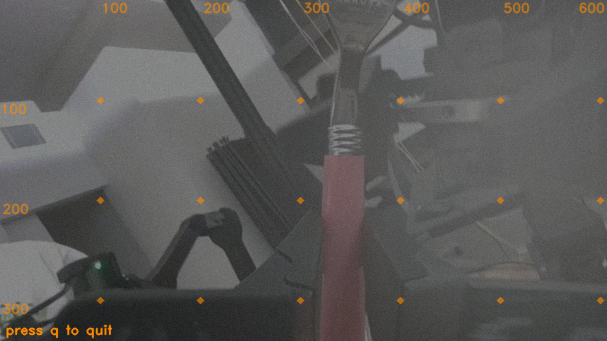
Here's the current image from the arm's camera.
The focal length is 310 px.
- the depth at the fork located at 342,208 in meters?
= 0.10
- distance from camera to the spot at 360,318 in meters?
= 0.10
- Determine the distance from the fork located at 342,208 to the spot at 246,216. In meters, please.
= 3.00
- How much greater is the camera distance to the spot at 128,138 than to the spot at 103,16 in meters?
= 0.61
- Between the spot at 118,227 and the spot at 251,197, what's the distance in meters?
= 1.41
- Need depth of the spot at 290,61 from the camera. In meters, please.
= 3.49
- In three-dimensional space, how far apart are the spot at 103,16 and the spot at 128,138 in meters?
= 1.03
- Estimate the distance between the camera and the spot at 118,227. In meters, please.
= 3.12
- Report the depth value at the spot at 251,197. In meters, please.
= 2.92
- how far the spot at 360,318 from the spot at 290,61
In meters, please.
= 3.62
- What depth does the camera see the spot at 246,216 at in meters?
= 3.01
